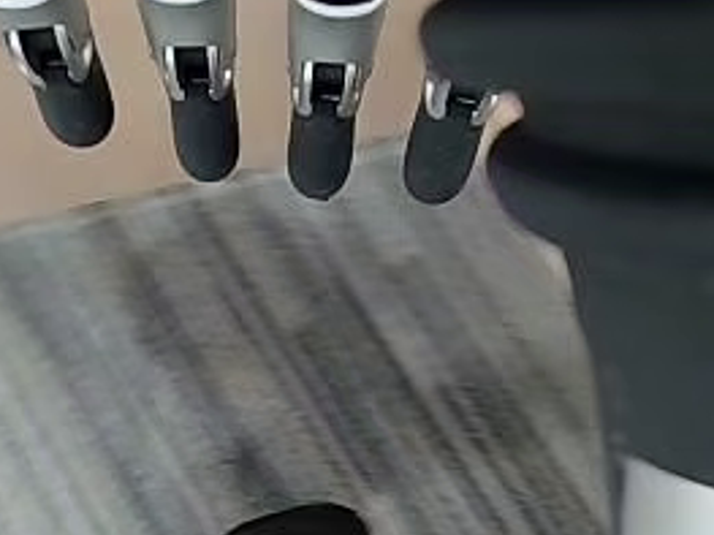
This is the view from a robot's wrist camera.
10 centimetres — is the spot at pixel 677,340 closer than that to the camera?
Yes.
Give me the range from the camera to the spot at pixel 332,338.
60.9 centimetres.
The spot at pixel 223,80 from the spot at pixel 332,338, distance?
44.9 centimetres.
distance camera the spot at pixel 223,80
16.9 centimetres.
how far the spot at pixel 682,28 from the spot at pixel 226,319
56.3 centimetres.
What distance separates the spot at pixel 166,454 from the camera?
56.5 centimetres.
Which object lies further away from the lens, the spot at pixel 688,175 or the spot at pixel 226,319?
The spot at pixel 226,319.
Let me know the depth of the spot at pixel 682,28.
5.3 centimetres.
